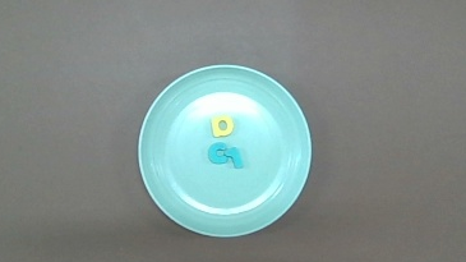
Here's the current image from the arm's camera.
Query: Verify: width of the plate at (x=224, y=133) > 0.42 m? (Y/N)
Result: N
Query: i need the depth for the plate at (x=224, y=133)
Answer in a sentence.
Result: In this image, the depth of the plate at (x=224, y=133) is roughly 0.585 m.
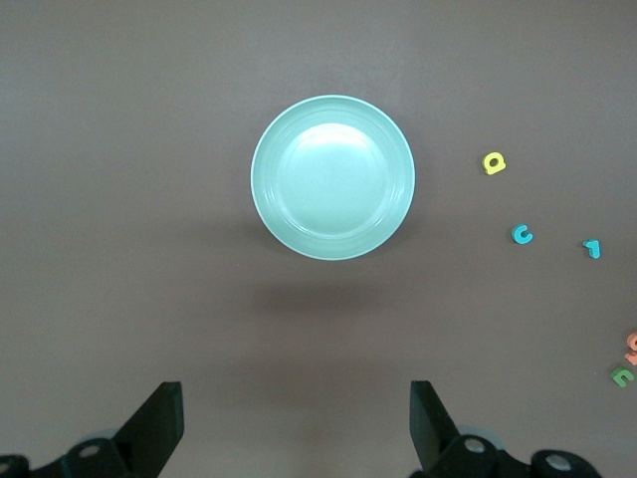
Query: i need the depth for the plate at (x=332, y=176)
Answer in a sentence.
Result: In this image, the depth of the plate at (x=332, y=176) is roughly 0.484 m.
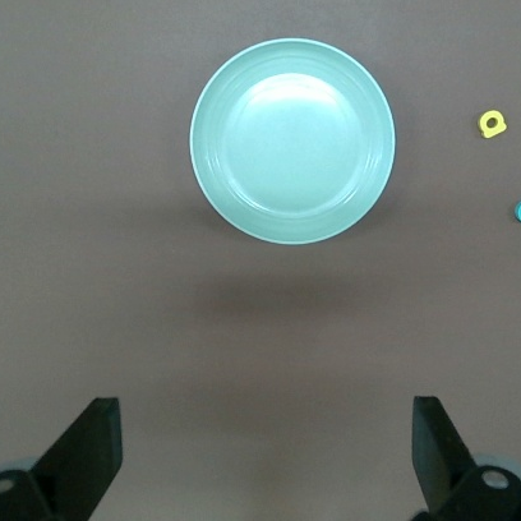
Query: i need the depth for the green plate at (x=293, y=125)
Answer in a sentence.
Result: In this image, the depth of the green plate at (x=293, y=125) is roughly 0.494 m.
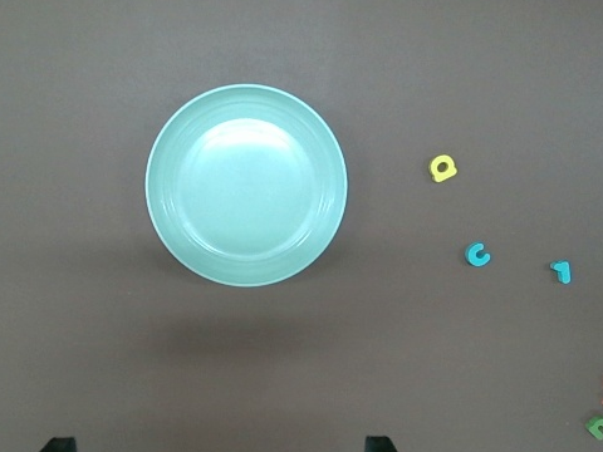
Query: i need the depth for the green plate at (x=246, y=170)
Answer in a sentence.
Result: In this image, the depth of the green plate at (x=246, y=170) is roughly 0.494 m.
